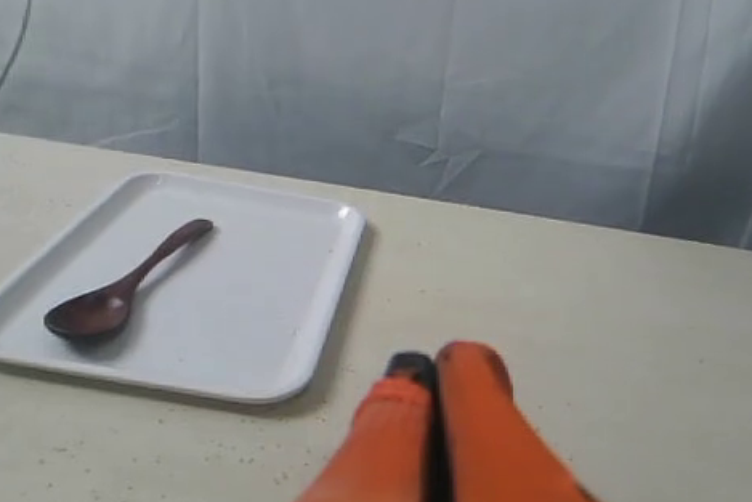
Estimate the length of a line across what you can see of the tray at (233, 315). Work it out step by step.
Physical size ≈ 19.3 cm
Edges: (32, 258), (334, 310)
Size in pixels = √((334 − 32)² + (310 − 258)²) = 306 px
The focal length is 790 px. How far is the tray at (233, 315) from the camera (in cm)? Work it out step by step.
Depth = focal length × physical size / size in pixels = 790 × 19.3 / 306 = 49.8 cm
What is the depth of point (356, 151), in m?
0.817
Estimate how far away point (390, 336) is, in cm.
50.4
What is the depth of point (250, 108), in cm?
80.3
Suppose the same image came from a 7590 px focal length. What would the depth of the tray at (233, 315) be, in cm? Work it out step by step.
Depth = focal length × physical size / size in pixels = 7590 × 19.3 / 306 = 478.7 cm
